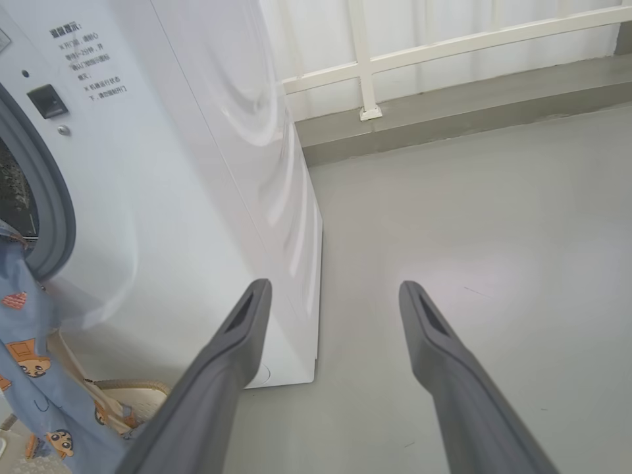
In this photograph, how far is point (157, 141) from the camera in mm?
241

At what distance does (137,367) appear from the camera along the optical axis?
1.523ft

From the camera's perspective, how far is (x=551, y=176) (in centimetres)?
71.8

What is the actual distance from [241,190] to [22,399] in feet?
1.165

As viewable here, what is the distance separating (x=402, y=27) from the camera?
927 mm

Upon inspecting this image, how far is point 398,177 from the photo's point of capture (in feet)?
2.907

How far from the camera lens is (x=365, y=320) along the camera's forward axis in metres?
0.569

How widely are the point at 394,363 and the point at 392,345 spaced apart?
0.095 feet

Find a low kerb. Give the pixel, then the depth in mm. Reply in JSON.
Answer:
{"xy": [497, 112], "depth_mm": 909}

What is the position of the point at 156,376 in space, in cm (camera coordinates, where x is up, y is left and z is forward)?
(-20.6, 23.5, 48.3)

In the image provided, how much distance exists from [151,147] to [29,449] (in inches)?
18.87

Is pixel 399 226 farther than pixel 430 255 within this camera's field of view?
Yes

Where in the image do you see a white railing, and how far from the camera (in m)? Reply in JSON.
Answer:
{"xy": [364, 66], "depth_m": 0.958}

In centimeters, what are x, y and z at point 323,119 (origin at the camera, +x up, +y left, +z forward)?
(41.2, -2.9, 113.7)

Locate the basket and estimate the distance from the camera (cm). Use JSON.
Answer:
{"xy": [127, 394], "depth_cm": 43.7}

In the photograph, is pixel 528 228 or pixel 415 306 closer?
pixel 415 306

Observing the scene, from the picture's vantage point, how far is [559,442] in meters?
0.364

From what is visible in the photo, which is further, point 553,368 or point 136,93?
point 553,368

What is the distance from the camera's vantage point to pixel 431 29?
0.910 m

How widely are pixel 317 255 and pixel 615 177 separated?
0.664 meters
